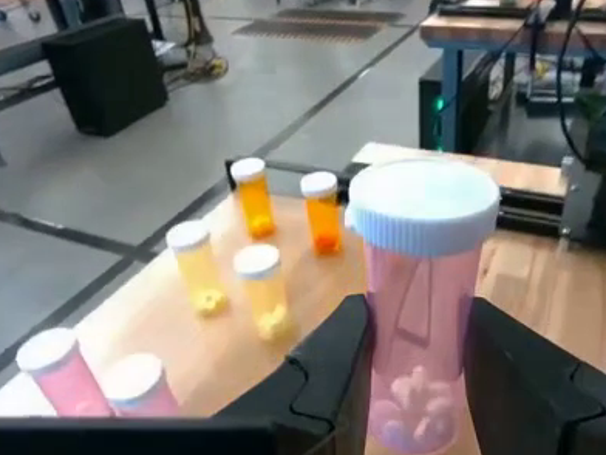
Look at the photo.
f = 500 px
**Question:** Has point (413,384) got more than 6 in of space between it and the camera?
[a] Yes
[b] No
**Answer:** b

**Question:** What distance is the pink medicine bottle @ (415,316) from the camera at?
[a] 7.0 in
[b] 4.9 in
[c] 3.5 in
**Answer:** c

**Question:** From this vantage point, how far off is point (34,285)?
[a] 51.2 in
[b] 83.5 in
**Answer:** b

